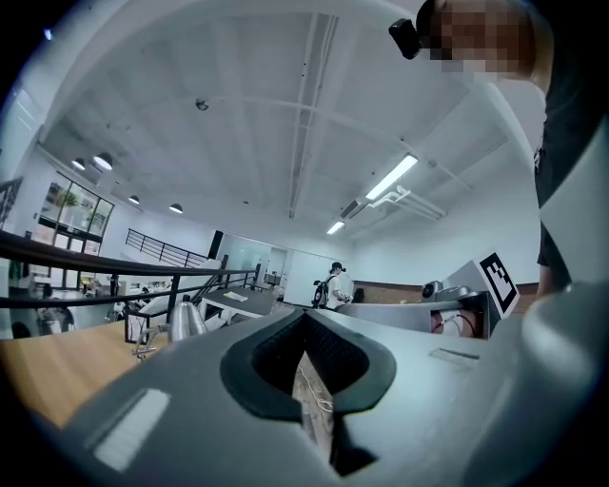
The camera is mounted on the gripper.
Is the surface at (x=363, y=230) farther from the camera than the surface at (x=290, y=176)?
Yes.

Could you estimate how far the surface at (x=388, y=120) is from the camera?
1.49 m from the camera.

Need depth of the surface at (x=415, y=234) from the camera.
About 2.89 m.

